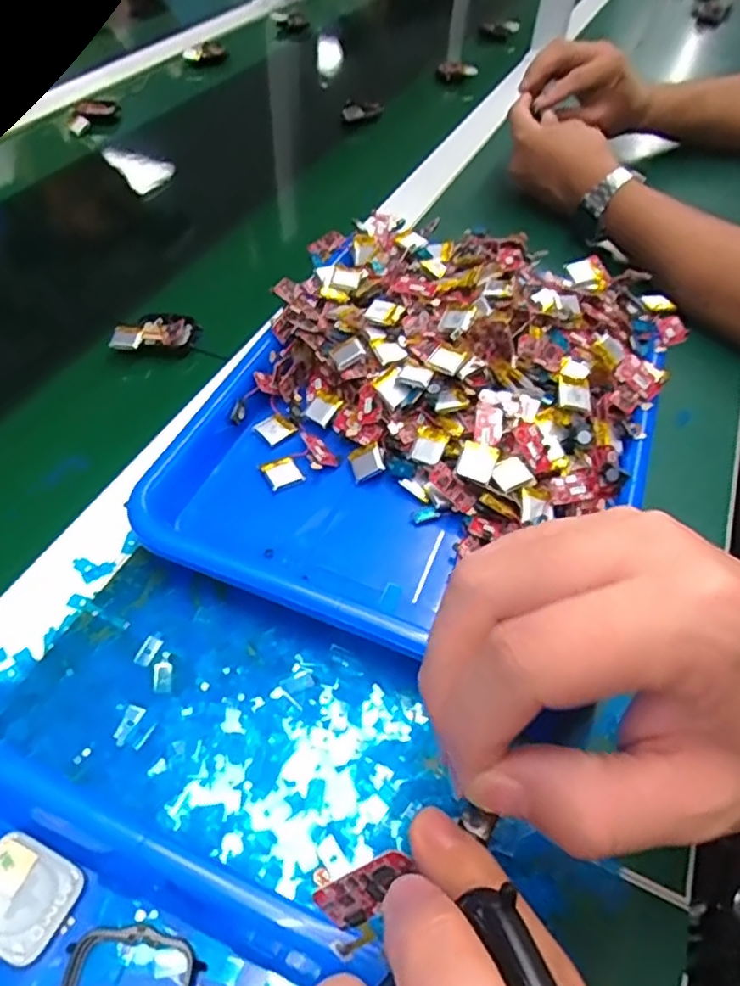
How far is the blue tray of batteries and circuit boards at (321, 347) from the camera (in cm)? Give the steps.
Edges: (250, 350), (635, 502)
Actual size ≈ 25.1 cm
Size in the image = √((635 - 250)² + (502 - 350)²) = 414 px
Focal length ≈ 640 px
Depth = focal length · actual size / size in the image = 640 · 25.1 / 414 = 38.8 cm
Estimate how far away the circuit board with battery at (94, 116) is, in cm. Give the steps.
Edges: (67, 125), (120, 106)
Actual size ≈ 6.0 cm
Size in the image = √((120 - 67)² + (125 - 106)²) = 56 px
Depth = focal length · actual size / size in the image = 640 · 6.0 / 56 = 68.6 cm
